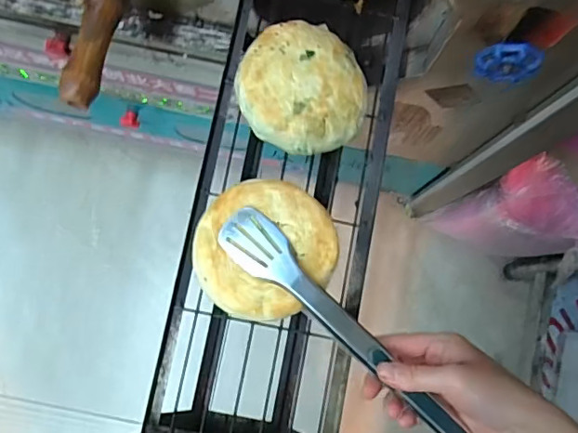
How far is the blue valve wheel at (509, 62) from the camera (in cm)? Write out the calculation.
Endpoints: (474, 61), (542, 63)
Physical size ≈ 5.9 cm
Apparent size = √((542 − 474)² + (63 − 61)²) = 68 px
Focal length ≈ 520 px
Distance = focal length × physical size / apparent size = 520 × 5.9 / 68 = 45.1 cm
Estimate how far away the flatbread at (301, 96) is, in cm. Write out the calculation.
Endpoints: (301, 20), (301, 155)
Physical size ≈ 12.0 cm
Apparent size = 155 − 20 = 135 px
Distance = focal length × physical size / apparent size = 520 × 12.0 / 135 = 46.2 cm
